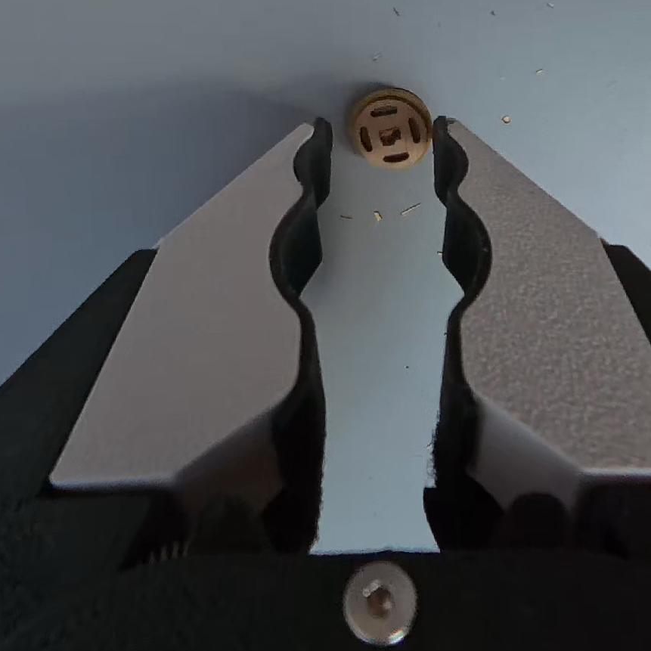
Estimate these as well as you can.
Prompt: depth of pixel [281, 337]
Tell me briefly.
Response: Looks like 8 centimetres.

Prompt: Is pixel [133, 84] nearer to the point the photo was taken from than pixel [598, 397]?
Response: no

Prompt: what is the distance from camera to pixel [430, 99] minus the distance to pixel [158, 379]
Tell me briefly.
Response: About 7 centimetres further away.

Prompt: What is the true 3D distance from pixel [158, 379] to pixel [598, 397]? Answer in a sentence.
Response: The distance is about 5 centimetres.

Prompt: If you stretched a string from pixel [133, 84] straight to pixel [430, 99], how long would it be? Answer in a sentence.
Response: It's about 8 centimetres.

